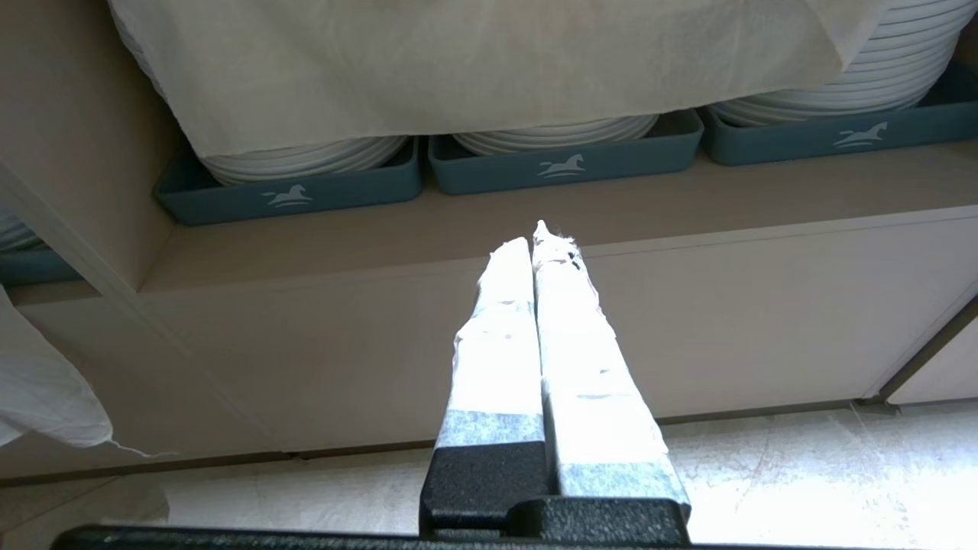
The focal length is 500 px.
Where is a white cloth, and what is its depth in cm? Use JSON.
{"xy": [286, 73], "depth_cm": 39.1}
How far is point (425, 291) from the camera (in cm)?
45.1
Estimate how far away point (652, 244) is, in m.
0.421
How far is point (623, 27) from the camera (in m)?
0.367
